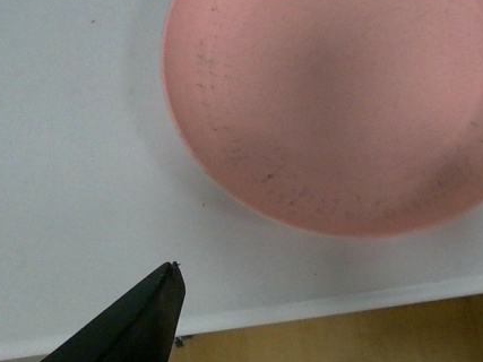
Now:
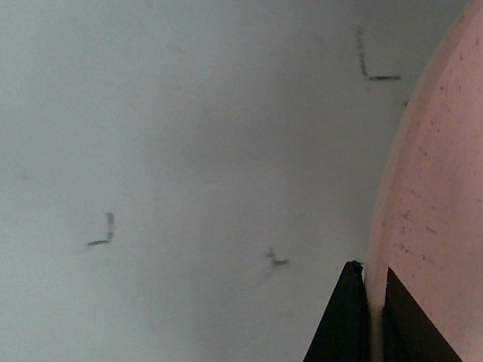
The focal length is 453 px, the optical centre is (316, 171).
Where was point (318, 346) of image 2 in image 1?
on the gripper
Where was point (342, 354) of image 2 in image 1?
on the gripper
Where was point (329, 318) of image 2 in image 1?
on the gripper
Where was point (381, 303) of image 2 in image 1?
on the gripper
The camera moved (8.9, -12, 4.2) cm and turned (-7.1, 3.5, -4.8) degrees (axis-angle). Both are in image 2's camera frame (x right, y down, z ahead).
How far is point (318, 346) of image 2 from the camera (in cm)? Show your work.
Same point in image 1: it moves with the camera, so can't triangulate
Depth ≈ 7.3 cm
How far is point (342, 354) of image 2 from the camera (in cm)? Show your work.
Same point in image 1: it moves with the camera, so can't triangulate
Depth ≈ 7.2 cm
